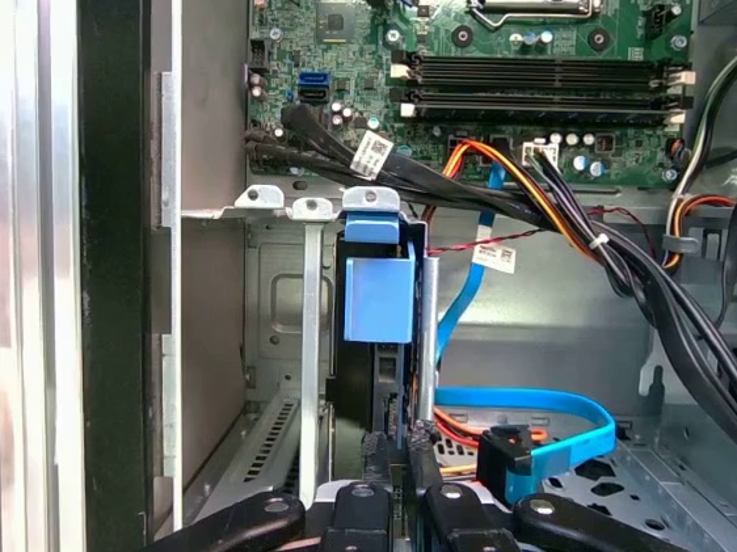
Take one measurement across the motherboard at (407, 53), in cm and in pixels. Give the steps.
Physical size ≈ 24.0 cm
Edges: (250, 50), (687, 59)
Size in the image = √((687 − 250)² + (59 − 50)²) = 437 px
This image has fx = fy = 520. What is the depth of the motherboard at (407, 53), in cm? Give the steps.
Distance from the camera = focal length × physical size / size in the image = 520 × 24.0 / 437 = 28.6 cm
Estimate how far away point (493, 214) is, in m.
0.256
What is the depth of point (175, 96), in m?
0.149
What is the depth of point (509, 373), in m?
0.321
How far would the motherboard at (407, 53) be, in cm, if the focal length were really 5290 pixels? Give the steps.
Distance from the camera = focal length × physical size / size in the image = 5290 × 24.0 / 437 = 290.5 cm
